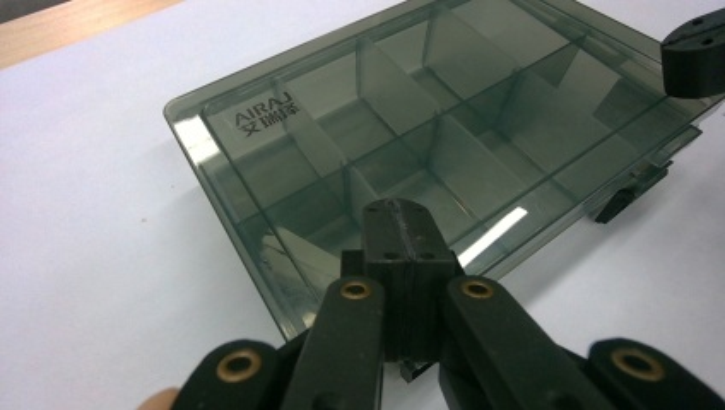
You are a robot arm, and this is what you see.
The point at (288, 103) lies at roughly 16.8 cm from the camera.
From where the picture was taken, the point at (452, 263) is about 7.8 cm away.
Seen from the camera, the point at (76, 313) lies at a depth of 16.8 cm.
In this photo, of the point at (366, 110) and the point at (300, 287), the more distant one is the point at (366, 110).
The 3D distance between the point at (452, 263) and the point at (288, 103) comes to 11.9 cm.
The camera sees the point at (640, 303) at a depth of 15.9 cm.
